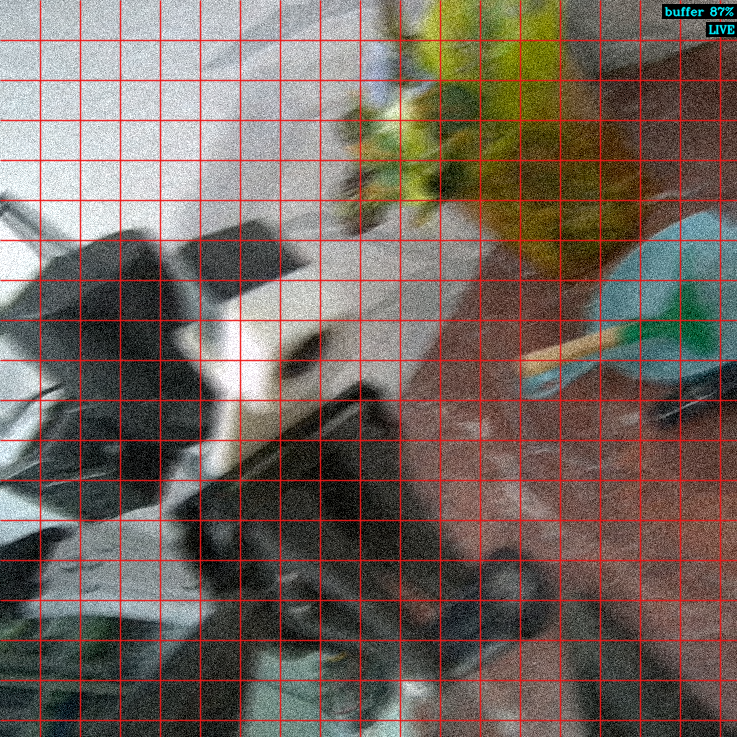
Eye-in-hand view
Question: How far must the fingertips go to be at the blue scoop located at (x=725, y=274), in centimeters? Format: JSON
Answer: {"result_cm": 36.7}

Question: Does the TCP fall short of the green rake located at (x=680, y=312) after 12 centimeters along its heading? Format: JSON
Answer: {"result": true}

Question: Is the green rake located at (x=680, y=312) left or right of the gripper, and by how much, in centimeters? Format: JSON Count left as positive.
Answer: {"left_cm": -22.1}

